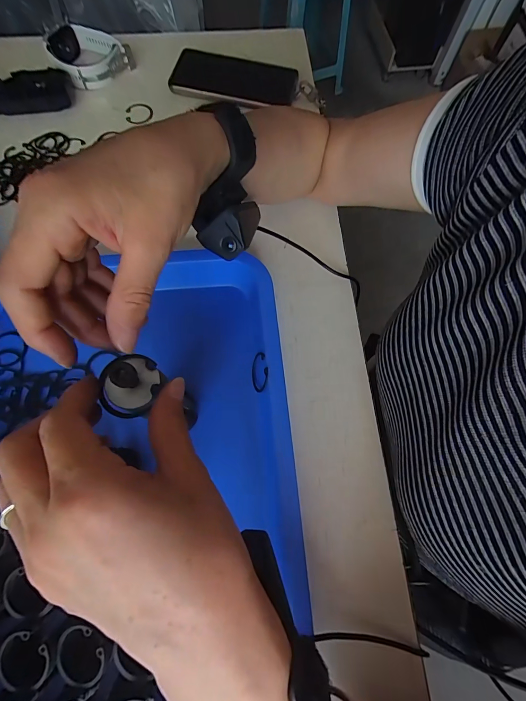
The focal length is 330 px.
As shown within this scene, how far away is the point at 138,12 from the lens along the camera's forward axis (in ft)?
1.643

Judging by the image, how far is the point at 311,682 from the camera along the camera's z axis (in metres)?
0.136

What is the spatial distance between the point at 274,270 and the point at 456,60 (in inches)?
69.60

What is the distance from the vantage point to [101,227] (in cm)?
14.9

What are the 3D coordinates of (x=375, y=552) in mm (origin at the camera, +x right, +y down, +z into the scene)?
(93, 166, 269)

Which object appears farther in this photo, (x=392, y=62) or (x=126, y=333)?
(x=392, y=62)

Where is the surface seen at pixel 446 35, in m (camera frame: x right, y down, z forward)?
(0.767, -1.314, 1.365)

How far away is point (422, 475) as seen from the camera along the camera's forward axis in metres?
0.227

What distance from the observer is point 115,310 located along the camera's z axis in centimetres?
16.2

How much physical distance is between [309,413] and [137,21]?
2.165 ft

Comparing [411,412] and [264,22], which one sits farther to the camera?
[264,22]

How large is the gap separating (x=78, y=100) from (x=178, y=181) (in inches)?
17.30

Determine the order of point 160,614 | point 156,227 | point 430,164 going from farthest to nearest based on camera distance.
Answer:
point 430,164 → point 156,227 → point 160,614

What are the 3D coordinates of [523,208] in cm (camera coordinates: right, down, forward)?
(14.9, -8.2, 18.7)

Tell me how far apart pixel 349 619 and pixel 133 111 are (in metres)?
0.599

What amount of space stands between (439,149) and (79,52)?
52.1 centimetres

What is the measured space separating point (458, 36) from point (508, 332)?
1.860 m

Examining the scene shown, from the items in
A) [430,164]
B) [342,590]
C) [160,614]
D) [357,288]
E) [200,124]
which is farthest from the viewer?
[357,288]

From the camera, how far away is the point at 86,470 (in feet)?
0.394

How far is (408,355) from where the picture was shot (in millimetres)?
255

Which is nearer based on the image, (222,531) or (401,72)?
(222,531)

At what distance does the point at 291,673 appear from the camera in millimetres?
132

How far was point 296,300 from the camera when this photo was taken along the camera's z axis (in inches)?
13.72
